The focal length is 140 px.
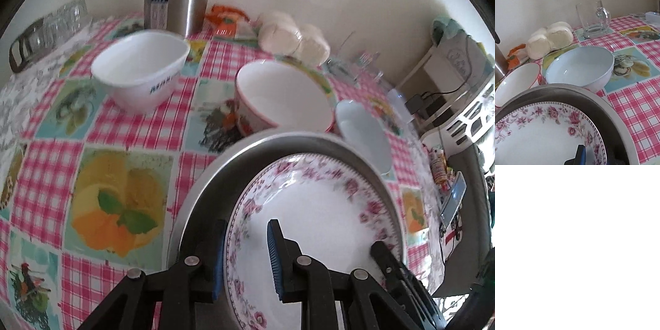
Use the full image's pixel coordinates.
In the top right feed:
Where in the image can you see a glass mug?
[592, 18]

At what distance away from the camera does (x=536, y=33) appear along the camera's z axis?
414 mm

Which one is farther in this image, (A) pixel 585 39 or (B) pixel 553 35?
(A) pixel 585 39

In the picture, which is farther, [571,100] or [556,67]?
[556,67]

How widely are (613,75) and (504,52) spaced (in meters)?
0.547

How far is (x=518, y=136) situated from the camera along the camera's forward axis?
0.168 metres

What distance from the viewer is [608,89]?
9.03 inches

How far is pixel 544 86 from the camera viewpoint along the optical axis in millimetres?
181

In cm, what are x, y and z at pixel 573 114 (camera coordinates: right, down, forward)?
(-0.5, 3.5, 14.4)

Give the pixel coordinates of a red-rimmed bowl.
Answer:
(518, 84)

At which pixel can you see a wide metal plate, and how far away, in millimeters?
[590, 95], 143 millimeters

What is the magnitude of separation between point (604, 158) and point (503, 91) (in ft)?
0.818

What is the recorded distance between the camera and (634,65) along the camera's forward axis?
0.257 meters

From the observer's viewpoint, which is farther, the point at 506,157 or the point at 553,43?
the point at 553,43

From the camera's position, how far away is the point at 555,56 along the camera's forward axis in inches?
15.07

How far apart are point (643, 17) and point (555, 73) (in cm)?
46.7

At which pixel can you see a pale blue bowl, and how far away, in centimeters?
(579,69), 25.0 centimeters

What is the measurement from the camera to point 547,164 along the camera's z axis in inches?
5.19

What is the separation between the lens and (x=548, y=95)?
0.176 m

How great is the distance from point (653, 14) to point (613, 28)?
177 millimetres

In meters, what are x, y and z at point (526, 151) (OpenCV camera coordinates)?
(-0.070, 0.086, 0.152)
